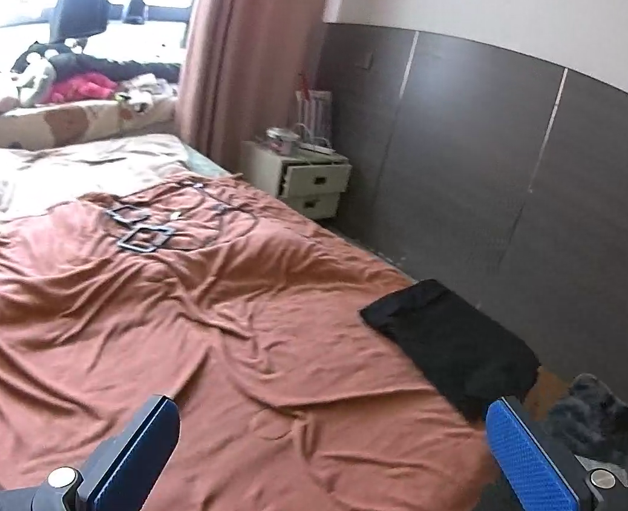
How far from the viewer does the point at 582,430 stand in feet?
3.076

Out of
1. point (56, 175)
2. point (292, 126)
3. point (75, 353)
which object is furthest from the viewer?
point (292, 126)

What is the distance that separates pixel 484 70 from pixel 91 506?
1.656 meters

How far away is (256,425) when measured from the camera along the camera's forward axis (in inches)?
16.25

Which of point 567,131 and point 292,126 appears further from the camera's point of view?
point 292,126

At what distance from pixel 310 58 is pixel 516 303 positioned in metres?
1.595

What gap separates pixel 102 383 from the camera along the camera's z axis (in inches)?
16.32

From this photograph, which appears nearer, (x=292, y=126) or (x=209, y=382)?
(x=209, y=382)

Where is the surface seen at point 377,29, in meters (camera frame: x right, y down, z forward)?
(0.304, -1.137, 1.609)

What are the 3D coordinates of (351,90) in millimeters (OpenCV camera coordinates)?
(186, -850, 1783)

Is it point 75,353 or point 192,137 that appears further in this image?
point 192,137

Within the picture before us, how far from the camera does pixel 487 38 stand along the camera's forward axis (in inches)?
49.01

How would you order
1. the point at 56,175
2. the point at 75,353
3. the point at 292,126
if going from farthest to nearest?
the point at 292,126, the point at 56,175, the point at 75,353

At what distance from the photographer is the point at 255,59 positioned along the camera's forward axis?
5.134ft

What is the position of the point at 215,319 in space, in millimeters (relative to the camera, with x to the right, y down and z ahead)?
(-158, 101, 578)

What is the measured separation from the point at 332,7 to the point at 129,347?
2010 mm

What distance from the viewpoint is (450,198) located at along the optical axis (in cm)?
151.0

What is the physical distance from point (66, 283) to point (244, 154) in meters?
1.315

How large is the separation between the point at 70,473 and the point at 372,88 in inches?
74.04

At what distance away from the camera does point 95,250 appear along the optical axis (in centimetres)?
65.4

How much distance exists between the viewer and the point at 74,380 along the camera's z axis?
40.6 centimetres

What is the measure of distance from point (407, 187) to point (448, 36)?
74.4 cm

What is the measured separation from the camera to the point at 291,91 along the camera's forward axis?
1.794m
